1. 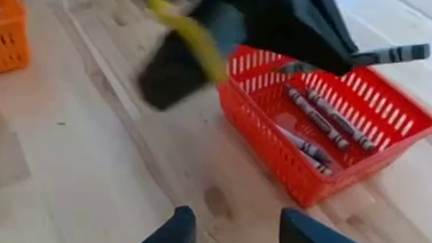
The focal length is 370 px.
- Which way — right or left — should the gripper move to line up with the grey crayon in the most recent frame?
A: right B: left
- A
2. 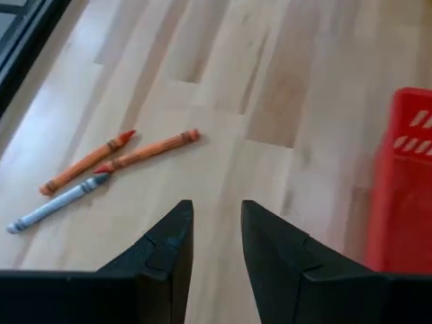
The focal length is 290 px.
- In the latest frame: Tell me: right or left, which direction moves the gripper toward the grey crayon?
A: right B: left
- B
